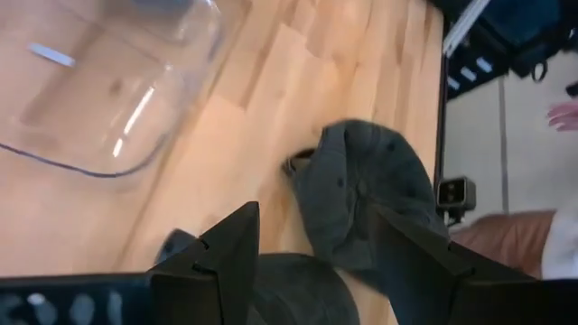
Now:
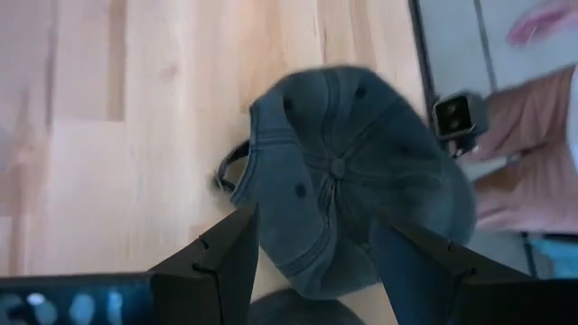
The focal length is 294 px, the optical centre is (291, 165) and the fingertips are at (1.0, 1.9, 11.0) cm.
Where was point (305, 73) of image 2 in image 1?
[360, 122]
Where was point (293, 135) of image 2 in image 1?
[344, 151]
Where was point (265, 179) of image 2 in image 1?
[321, 169]
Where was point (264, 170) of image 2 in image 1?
[322, 164]
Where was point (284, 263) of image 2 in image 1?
[312, 227]
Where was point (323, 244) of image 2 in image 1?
[342, 225]
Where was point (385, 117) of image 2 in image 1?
[402, 168]
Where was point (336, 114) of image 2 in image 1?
[371, 153]
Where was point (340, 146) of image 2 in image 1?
[368, 176]
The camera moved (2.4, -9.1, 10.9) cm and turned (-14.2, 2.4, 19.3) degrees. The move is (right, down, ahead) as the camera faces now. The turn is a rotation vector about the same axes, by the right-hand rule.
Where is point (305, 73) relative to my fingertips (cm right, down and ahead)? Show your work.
Match in image 1: (360, 122)
Lens distortion: small
Corrected for the turn = (360, 122) rotated by (14.2, -2.4, -19.3) degrees = (320, 25)
Disparity in y = 25 - 73 = -48 px
Pixels from centre = 25 - 165 = -140 px
Depth = (focal length * move down - pixels from centre * move ahead) / disparity = (294 * (-9.1) - (-140) * 10.9) / (-48) = (-2675.4 - (-1526)) / (-48) = -1149.4 / (-48) = 23.9 cm
Right of the camera = (x - centre x) * depth / focal length = (305 - 291) * 23.9 / 294 = 1.1 cm
Down from the camera = (y - centre y) * depth / focal length = (73 - 165) * 23.9 / 294 = -7.5 cm
From the fingertips = (right, down, depth) - fingertips = (1.1, -7.5, 23.9) - (1.0, 1.9, 11.0) = (0.1, -9.4, 12.9) cm
Is that point where the fingertips would close? no
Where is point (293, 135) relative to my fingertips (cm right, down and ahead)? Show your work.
Match in image 1: (344, 151)
Lens distortion: small
Corrected for the turn = (344, 151) rotated by (14.2, -2.4, -19.3) degrees = (313, 61)
Disparity in y = 61 - 135 = -74 px
Pixels from centre = 61 - 165 = -104 px
Depth = (focal length * move down - pixels from centre * move ahead) / disparity = (294 * (-9.1) - (-104) * 10.9) / (-74) = (-2675.4 - (-1133.6)) / (-74) = -1541.8 / (-74) = 20.8 cm
Right of the camera = (x - centre x) * depth / focal length = (293 - 291) * 20.8 / 294 = 0.1 cm
Down from the camera = (y - centre y) * depth / focal length = (135 - 165) * 20.8 / 294 = -2.1 cm
From the fingertips = (right, down, depth) - fingertips = (0.1, -2.1, 20.8) - (1.0, 1.9, 11.0) = (-0.9, -4.0, 9.8) cm
Is that point where the fingertips would close? no
